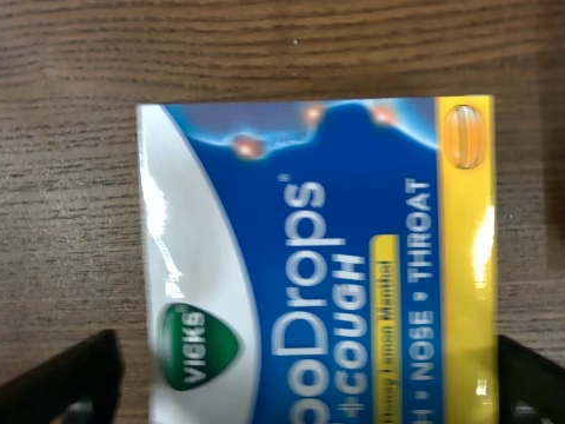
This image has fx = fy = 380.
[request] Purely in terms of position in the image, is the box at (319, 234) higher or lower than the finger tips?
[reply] higher
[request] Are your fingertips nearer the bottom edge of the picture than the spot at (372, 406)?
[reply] no
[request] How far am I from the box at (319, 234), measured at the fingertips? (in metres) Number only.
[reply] 0.034
